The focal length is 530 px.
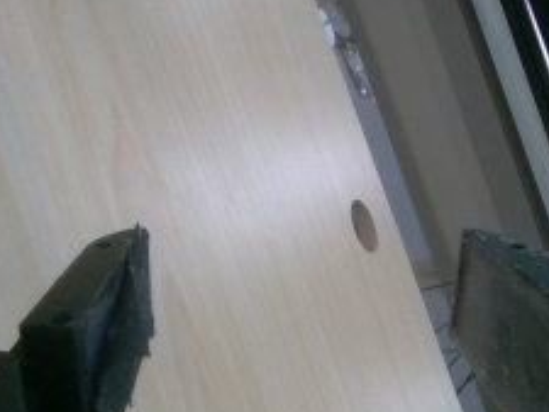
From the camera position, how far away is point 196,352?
0.256 metres

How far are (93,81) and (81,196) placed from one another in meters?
0.062

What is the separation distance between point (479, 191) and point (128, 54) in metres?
1.764

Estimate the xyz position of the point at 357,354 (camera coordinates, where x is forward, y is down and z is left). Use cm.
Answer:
(40.0, 11.3, -6.3)

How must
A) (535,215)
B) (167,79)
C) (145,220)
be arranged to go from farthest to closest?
1. (535,215)
2. (167,79)
3. (145,220)

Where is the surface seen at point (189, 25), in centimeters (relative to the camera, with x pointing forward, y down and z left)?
(33.6, -11.3, 5.4)

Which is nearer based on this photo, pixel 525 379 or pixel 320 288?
pixel 525 379

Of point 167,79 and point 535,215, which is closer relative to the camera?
point 167,79

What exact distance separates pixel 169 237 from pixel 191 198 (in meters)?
0.031

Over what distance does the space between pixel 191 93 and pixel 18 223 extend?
148mm

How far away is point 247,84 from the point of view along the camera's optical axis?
0.376 m

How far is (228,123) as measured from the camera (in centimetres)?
34.1

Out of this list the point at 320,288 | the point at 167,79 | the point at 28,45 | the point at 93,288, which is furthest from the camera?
the point at 320,288

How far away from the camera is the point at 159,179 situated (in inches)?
10.66

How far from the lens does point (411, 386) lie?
0.470m

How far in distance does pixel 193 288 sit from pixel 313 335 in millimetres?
118

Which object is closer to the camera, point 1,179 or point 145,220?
point 1,179

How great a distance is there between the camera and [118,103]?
0.262 metres

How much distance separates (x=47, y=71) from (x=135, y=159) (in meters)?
0.056

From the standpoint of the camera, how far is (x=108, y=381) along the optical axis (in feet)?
0.249

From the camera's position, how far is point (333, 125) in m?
0.489

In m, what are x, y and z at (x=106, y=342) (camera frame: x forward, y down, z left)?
(0.076, 0.020, 0.025)

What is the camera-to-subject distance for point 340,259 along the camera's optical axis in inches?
16.61
